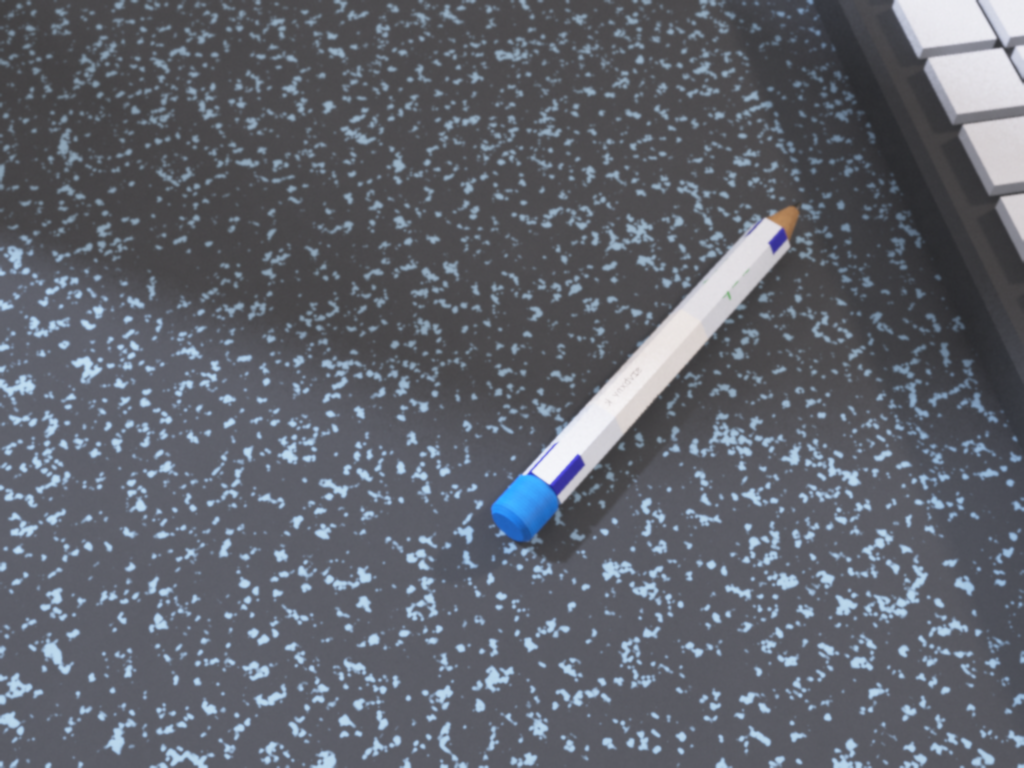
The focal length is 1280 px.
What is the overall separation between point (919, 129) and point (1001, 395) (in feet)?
0.189

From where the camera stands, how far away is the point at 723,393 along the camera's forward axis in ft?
0.778

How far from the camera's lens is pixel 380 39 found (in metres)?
0.288

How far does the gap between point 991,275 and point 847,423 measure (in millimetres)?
38

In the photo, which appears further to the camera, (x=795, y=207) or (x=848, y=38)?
(x=848, y=38)

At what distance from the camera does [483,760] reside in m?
0.200

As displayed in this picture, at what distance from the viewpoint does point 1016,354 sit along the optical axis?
0.227m

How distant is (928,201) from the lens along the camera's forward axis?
0.821 ft

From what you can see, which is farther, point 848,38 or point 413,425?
point 848,38

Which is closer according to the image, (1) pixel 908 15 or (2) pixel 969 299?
(2) pixel 969 299

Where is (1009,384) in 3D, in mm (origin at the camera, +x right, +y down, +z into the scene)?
(89, 0, 229)

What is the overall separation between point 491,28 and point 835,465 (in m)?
0.129

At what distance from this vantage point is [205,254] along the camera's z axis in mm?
254

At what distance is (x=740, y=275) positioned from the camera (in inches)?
9.53

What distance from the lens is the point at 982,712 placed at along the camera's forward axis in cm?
20.5

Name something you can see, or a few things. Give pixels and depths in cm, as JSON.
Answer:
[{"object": "pencil", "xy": [641, 379], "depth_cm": 22.9}]

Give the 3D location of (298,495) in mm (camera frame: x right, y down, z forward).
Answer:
(-37, 20, 225)

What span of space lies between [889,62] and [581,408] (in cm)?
10.1
